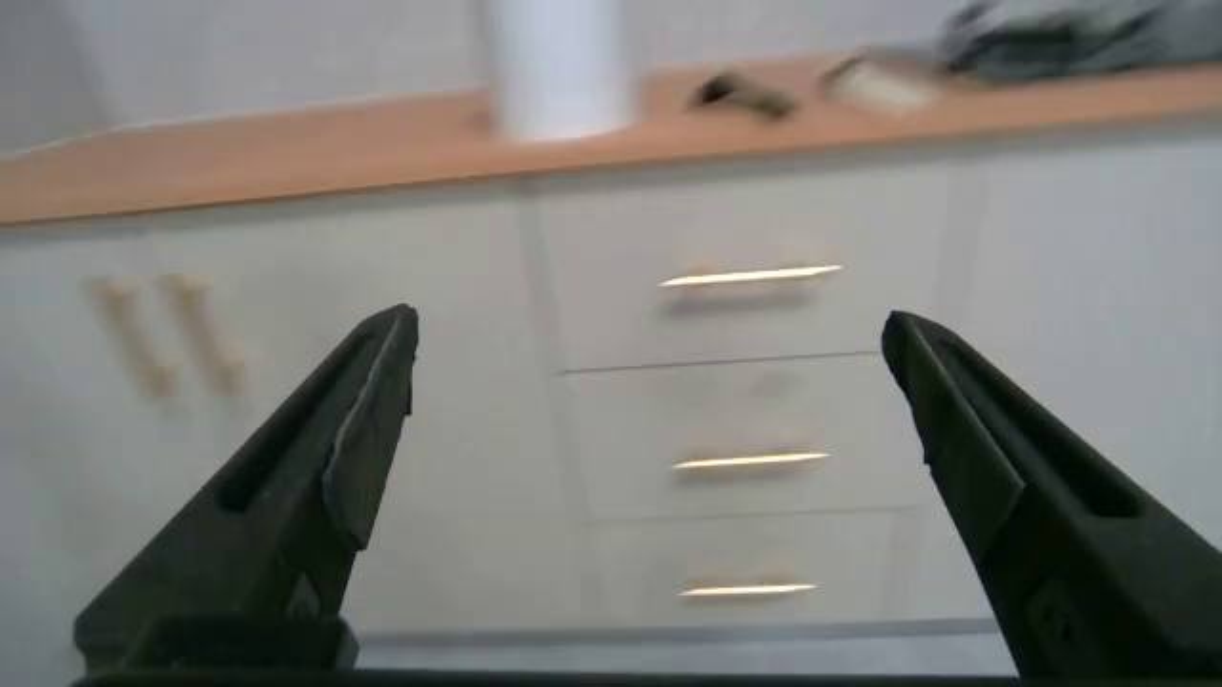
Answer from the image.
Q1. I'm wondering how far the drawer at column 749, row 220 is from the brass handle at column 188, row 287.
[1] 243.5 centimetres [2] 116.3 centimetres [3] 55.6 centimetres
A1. [3] 55.6 centimetres

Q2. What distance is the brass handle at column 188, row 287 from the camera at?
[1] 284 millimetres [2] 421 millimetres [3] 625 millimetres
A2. [3] 625 millimetres

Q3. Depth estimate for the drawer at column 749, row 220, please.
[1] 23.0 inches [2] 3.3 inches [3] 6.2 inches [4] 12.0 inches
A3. [1] 23.0 inches

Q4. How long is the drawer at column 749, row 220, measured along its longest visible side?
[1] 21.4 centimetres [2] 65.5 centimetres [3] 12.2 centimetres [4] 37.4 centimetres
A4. [4] 37.4 centimetres

